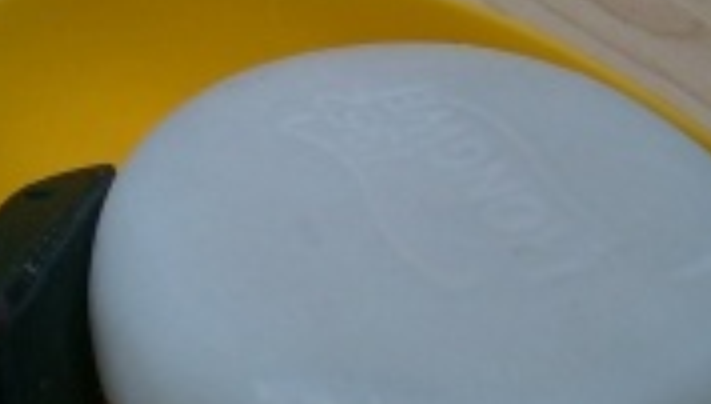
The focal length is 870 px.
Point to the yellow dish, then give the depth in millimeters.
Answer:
(17, 94), 114 millimeters

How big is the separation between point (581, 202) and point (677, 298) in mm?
11

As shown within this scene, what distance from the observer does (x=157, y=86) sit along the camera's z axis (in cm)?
10.3

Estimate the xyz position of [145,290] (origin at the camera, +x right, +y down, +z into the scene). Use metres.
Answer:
(-0.017, 0.007, 0.071)

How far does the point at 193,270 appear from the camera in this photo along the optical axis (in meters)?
0.07

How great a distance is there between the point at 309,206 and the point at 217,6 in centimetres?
3.8

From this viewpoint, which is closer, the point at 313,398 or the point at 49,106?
the point at 313,398

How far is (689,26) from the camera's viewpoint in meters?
0.17

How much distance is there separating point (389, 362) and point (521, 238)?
16 millimetres

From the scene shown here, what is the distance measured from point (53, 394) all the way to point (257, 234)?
0.89 inches

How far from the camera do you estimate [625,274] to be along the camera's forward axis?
7.1 cm

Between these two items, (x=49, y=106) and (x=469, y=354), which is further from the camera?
(x=49, y=106)

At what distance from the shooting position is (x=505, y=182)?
75mm

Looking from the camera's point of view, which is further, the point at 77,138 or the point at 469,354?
the point at 77,138

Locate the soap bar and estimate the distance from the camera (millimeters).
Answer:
(437, 330), 67 millimeters

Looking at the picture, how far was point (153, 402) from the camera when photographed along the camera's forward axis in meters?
0.07

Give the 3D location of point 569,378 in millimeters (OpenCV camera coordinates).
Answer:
(16, 13, 65)

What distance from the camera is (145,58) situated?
0.10 metres

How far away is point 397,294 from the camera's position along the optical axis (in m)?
0.07
